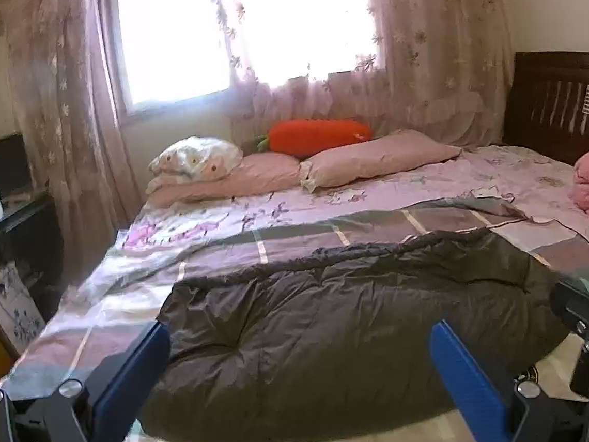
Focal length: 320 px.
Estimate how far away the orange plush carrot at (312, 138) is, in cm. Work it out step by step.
True size ≈ 49.7 cm
Edges: (266, 138), (370, 138)
Apparent size = 370 − 266 = 104 px
Depth = focal length × true size ÷ apparent size = 320 × 49.7 ÷ 104 = 152.9 cm
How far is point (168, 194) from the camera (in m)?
1.257
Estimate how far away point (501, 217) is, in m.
0.779
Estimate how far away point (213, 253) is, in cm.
82.5
